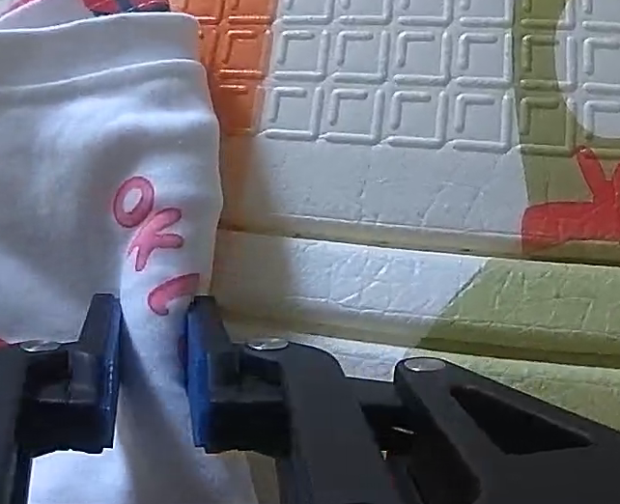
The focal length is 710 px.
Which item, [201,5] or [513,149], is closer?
[513,149]

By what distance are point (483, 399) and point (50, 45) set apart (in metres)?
0.125

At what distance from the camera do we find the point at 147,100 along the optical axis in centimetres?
15.4

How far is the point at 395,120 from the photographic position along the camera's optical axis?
18.8 centimetres

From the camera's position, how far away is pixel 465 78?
0.606ft

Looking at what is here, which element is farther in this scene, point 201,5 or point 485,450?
point 201,5

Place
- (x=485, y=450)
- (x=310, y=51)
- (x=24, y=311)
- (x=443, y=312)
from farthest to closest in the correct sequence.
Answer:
(x=310, y=51), (x=443, y=312), (x=24, y=311), (x=485, y=450)

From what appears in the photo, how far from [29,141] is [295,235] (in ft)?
0.240

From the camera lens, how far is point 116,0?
164 millimetres

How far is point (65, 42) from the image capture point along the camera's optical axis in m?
0.155

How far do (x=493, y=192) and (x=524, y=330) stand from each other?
0.035m

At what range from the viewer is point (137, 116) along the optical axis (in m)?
0.151

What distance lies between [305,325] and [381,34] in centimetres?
8.1

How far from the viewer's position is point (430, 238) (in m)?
0.181

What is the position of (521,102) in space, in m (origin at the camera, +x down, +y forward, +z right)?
(-0.037, 0.180, 0.056)

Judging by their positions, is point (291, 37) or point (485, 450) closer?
point (485, 450)

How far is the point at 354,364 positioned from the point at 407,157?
0.178ft

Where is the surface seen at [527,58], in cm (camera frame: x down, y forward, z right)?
(-4.9, 18.1, 6.0)

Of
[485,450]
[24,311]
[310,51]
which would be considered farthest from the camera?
[310,51]

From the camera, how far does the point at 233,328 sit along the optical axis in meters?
0.190

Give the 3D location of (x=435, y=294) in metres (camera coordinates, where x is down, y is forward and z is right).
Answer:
(0.011, 0.178, 0.031)

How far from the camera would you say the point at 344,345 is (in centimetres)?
18.1
